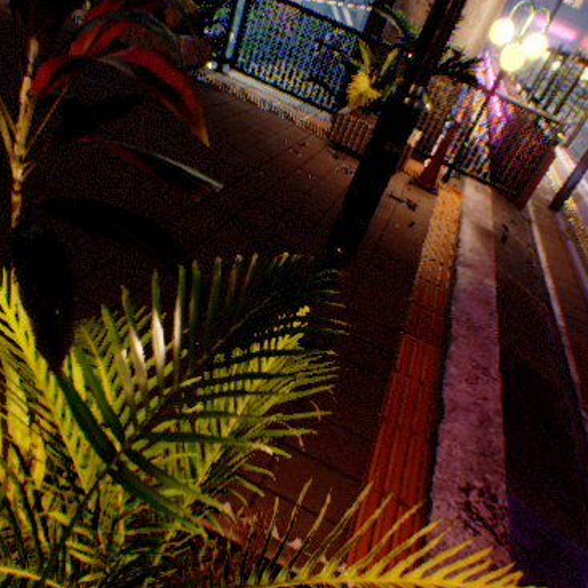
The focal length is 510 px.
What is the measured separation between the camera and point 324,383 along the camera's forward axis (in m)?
2.94

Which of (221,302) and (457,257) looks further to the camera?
(457,257)

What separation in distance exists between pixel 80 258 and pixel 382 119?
205 cm

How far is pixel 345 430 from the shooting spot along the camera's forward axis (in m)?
2.68

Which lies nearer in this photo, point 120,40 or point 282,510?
point 282,510

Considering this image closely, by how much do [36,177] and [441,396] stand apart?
10.5 feet

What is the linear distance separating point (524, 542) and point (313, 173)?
4.41 m

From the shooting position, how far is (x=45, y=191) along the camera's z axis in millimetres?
3645

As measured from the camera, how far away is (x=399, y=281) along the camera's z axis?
4.39 meters

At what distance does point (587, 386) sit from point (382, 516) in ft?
9.81

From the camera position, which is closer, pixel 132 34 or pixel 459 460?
pixel 459 460

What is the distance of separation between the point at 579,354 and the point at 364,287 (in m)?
2.36

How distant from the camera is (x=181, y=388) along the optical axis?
0.77 meters

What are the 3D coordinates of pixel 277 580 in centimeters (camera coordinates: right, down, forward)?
(-3, 59, 100)

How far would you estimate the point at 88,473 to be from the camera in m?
0.97

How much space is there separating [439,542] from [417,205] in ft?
15.2

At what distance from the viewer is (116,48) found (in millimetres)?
7335

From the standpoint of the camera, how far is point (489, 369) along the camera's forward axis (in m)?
3.57

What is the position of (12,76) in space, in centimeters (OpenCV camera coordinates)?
(-275, -210, 520)

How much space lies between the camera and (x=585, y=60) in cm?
899

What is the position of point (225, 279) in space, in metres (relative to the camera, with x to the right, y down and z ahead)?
(-0.46, -0.08, 3.49)

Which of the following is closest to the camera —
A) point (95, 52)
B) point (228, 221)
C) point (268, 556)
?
point (95, 52)

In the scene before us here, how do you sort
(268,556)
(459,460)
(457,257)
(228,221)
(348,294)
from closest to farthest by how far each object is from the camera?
(268,556) < (459,460) < (348,294) < (228,221) < (457,257)
